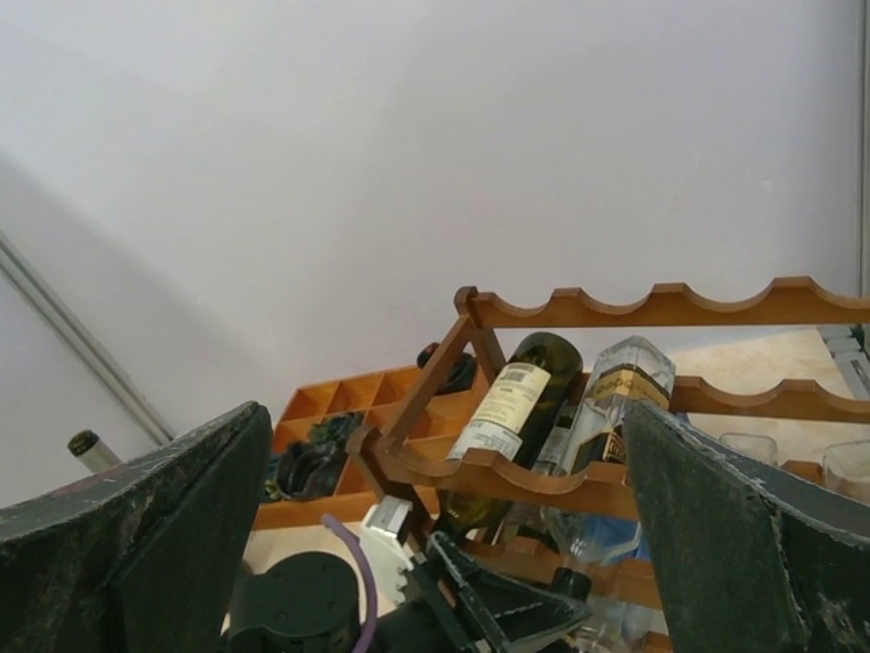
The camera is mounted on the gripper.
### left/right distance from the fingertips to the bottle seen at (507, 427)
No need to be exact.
Right by 2 in

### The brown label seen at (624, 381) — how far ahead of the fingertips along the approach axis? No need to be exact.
~9 in

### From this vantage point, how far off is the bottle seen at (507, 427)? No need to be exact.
~21 in

